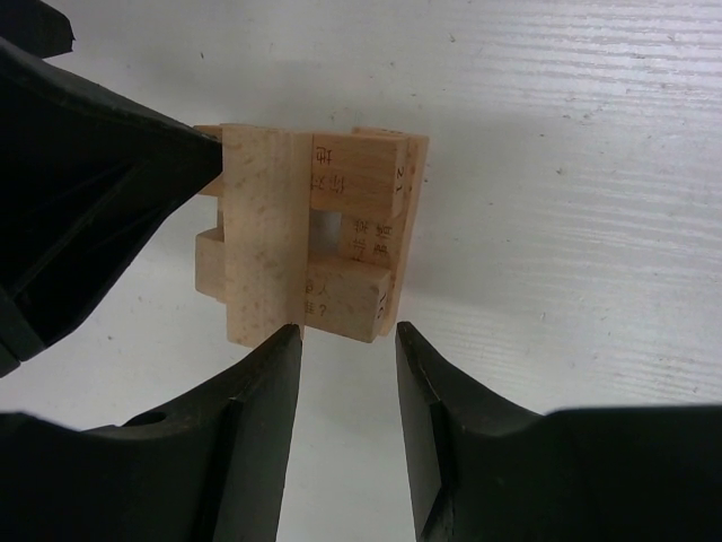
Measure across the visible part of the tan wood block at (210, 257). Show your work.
Actual size ≈ 2.5 cm
Edges: (210, 230), (210, 296)
Size in pixels = 296 - 230 = 66 px
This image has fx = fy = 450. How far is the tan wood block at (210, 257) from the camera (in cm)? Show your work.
Depth = focal length · actual size / size in pixels = 450 · 2.5 / 66 = 17.0 cm
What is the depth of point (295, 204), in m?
0.138
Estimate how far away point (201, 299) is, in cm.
21.4
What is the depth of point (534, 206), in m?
0.153
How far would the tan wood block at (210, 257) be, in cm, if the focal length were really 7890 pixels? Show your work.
Depth = focal length · actual size / size in pixels = 7890 · 2.5 / 66 = 298.9 cm
